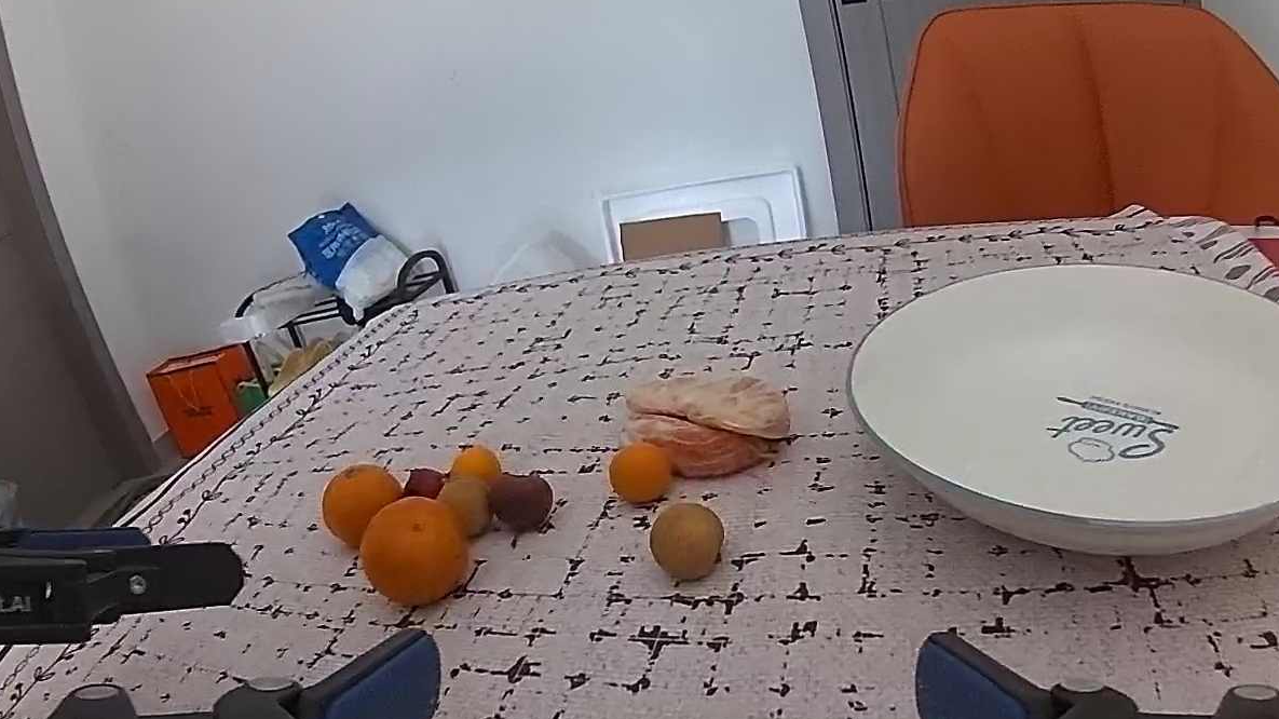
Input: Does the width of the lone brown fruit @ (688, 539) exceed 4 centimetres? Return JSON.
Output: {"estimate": false}
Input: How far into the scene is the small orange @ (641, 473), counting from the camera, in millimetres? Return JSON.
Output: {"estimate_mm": 322}
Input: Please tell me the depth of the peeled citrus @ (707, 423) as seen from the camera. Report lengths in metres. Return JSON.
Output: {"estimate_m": 0.331}
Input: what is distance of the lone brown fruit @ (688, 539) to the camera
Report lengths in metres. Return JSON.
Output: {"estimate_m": 0.274}
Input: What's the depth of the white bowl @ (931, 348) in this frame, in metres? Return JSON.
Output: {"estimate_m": 0.335}
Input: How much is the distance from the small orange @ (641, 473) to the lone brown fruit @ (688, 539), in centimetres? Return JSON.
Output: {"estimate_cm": 5.5}
